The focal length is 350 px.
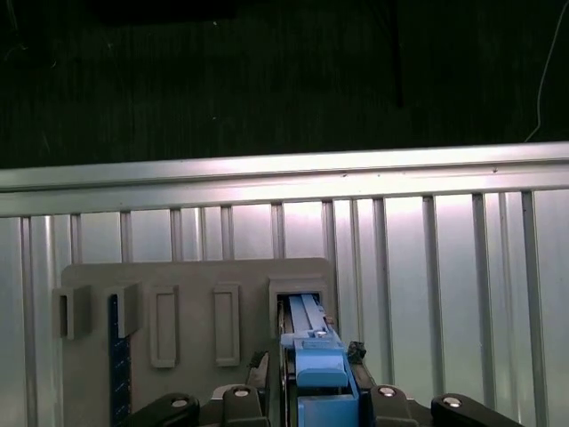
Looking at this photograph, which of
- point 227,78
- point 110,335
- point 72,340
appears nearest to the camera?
point 110,335

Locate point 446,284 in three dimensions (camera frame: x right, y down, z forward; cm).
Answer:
(12.8, 5.3, 27.6)

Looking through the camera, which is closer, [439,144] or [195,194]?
[195,194]

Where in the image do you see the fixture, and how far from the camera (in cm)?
(191, 277), 26.6 cm

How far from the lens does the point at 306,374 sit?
0.380ft

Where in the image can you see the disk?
(307, 311)

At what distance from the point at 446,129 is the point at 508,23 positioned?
0.41 metres

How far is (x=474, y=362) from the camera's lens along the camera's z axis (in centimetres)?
27.5

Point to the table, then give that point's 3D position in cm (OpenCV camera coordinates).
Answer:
(444, 268), at (12.6, 4.0, 27.6)

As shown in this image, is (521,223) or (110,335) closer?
(110,335)

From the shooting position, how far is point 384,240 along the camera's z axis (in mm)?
277

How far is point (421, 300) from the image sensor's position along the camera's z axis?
276mm

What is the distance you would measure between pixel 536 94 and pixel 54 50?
1531mm

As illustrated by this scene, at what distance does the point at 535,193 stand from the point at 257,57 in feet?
3.23

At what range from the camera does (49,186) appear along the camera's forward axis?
10.76 inches

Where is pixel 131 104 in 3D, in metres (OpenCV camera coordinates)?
(-0.478, -0.352, 1.087)

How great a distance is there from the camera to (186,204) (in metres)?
0.28

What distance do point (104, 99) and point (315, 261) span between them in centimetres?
108.4

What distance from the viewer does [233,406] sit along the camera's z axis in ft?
0.32

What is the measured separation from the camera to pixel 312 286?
239 millimetres
